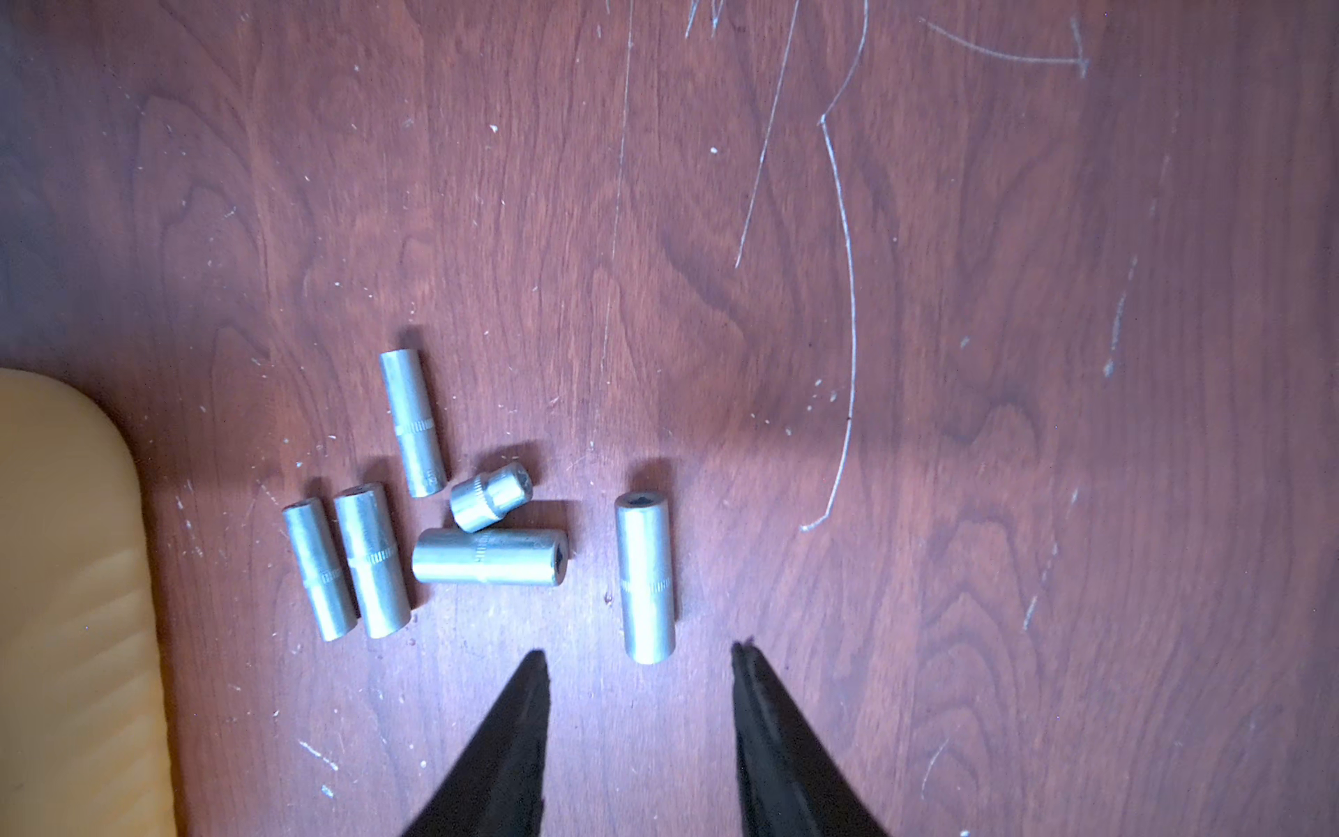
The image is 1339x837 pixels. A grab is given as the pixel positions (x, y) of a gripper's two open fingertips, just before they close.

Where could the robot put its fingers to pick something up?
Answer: [[592, 567], [708, 571]]

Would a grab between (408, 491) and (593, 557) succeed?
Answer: No

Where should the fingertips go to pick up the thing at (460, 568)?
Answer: [[485, 427], [506, 601]]

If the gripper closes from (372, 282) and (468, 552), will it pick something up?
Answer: No

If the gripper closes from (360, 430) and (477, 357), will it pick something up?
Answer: Yes

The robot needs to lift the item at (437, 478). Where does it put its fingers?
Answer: [[380, 428], [467, 412]]

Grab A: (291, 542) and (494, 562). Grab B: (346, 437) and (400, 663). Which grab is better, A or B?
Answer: B

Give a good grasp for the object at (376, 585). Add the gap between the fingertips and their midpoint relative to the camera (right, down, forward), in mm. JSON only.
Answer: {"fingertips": [[362, 456], [402, 644]], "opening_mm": 65, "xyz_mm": [-94, 46, 165]}

